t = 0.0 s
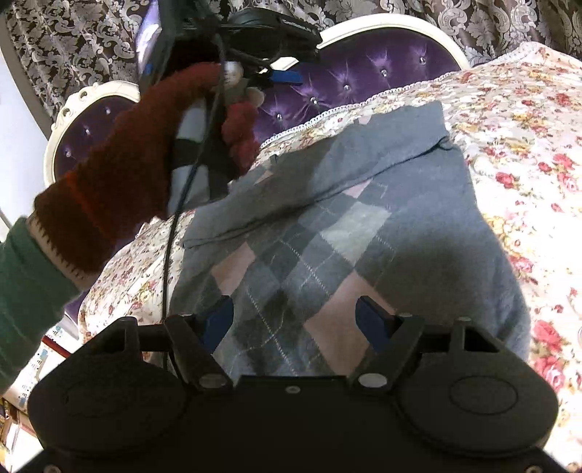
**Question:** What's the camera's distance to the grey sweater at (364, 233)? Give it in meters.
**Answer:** The camera sees the grey sweater at (364, 233) at a depth of 0.22 m.

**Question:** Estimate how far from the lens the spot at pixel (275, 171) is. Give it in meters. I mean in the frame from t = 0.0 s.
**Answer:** The z-distance from the camera to the spot at pixel (275, 171) is 0.43 m.

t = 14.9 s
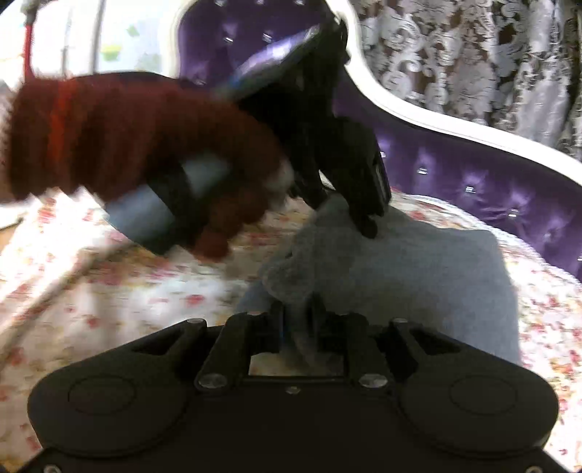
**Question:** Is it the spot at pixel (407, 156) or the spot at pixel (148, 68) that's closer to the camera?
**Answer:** In this photo, of the spot at pixel (407, 156) and the spot at pixel (148, 68), the one closer to the camera is the spot at pixel (407, 156).

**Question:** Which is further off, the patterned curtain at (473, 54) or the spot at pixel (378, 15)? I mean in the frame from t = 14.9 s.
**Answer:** Seen from the camera, of the patterned curtain at (473, 54) and the spot at pixel (378, 15) the further one is the spot at pixel (378, 15).

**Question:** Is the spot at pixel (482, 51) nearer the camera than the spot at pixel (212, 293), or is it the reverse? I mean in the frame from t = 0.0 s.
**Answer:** Weighing the spot at pixel (482, 51) against the spot at pixel (212, 293) for camera distance, the nearer is the spot at pixel (212, 293).

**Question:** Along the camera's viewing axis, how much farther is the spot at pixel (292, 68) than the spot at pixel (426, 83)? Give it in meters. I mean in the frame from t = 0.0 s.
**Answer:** How much farther the spot at pixel (292, 68) is than the spot at pixel (426, 83) from the camera: 0.11 m.

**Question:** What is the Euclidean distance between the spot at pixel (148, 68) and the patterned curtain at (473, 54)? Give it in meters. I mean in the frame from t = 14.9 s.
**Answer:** The direct distance between the spot at pixel (148, 68) and the patterned curtain at (473, 54) works out to 0.77 m.

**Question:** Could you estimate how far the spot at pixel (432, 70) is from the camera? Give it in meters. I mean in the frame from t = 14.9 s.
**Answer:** The range from the camera to the spot at pixel (432, 70) is 0.42 m.

